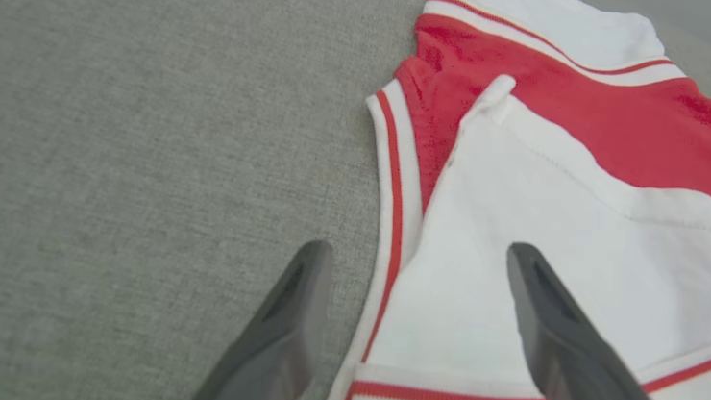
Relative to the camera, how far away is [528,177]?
18.2cm

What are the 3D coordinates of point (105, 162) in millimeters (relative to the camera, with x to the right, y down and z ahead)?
(-75, -11, 156)

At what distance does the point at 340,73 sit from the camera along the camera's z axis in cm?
20.0

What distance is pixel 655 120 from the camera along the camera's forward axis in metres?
0.226

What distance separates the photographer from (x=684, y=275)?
16.9cm

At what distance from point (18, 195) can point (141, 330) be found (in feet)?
0.177

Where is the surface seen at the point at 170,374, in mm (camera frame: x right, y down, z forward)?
(-48, 45, 128)

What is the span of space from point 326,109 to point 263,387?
13.1cm

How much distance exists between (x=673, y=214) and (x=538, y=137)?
67mm

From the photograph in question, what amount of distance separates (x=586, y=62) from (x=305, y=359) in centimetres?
22.8

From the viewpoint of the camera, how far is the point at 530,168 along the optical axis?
18.4cm

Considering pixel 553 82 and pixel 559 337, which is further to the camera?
pixel 553 82

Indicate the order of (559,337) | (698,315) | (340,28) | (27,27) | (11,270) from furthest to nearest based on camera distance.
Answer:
(340,28) → (27,27) → (698,315) → (11,270) → (559,337)

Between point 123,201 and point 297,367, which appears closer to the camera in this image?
point 297,367

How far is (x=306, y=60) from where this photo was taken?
200mm

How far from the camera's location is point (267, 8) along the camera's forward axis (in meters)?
0.215

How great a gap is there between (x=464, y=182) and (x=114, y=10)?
0.483 feet

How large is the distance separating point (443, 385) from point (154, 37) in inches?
6.37

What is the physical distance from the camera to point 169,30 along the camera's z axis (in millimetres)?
193

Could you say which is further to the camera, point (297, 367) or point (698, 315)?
point (698, 315)

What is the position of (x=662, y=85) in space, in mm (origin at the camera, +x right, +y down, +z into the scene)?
(167, -64, 235)

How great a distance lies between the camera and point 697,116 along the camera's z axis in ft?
0.770

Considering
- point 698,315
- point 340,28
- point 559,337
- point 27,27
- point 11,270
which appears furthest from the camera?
point 340,28
